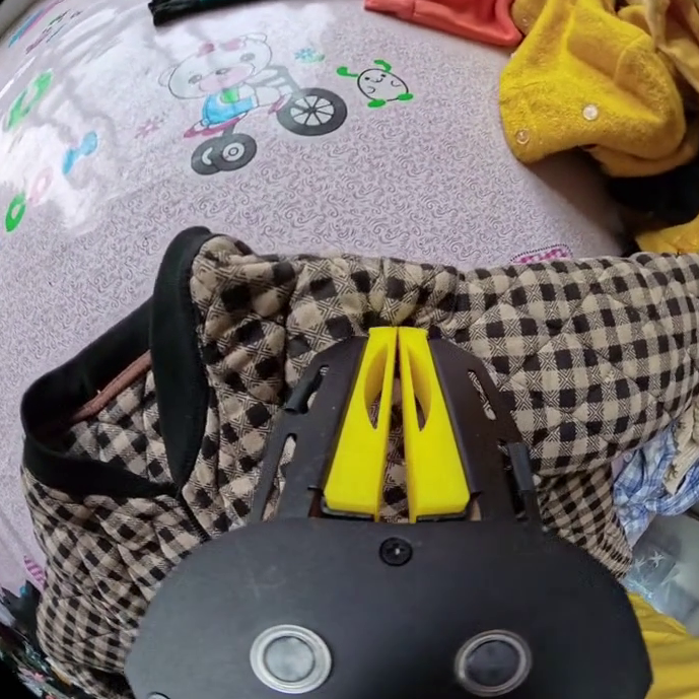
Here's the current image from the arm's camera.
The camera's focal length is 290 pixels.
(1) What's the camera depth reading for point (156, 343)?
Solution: 11.9 centimeters
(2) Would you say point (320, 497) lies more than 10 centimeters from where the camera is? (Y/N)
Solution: N
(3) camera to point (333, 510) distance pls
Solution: 6.4 centimeters
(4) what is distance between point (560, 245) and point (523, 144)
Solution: 9.5 centimeters
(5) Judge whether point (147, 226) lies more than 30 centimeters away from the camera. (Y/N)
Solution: N
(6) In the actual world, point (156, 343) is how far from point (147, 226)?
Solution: 9.4 centimeters
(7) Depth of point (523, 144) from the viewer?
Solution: 17.0 centimeters
